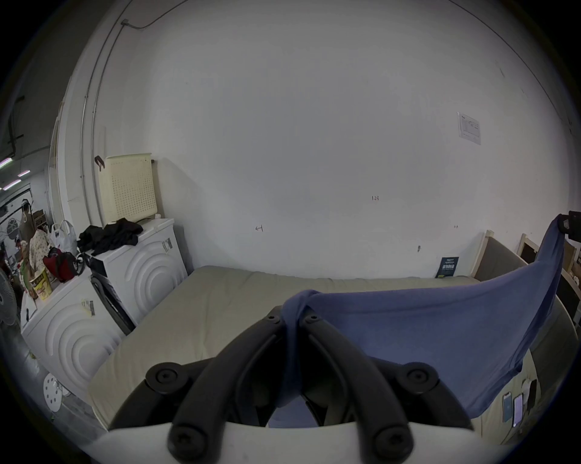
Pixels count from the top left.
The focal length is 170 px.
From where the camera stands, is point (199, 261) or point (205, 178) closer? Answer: That's point (205, 178).
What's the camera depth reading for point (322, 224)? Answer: Looks like 945 millimeters.
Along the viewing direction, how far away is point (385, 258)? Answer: It's about 941 millimeters away.
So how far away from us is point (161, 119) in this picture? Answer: I'd estimate 865 millimeters.
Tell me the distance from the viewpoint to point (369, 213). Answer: I'd say 871 millimeters.
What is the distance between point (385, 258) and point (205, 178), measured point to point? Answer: The distance is about 1228 millimeters.
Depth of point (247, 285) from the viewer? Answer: Approximately 923 millimeters.
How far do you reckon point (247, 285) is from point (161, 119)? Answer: About 1372 millimeters, straight-line.
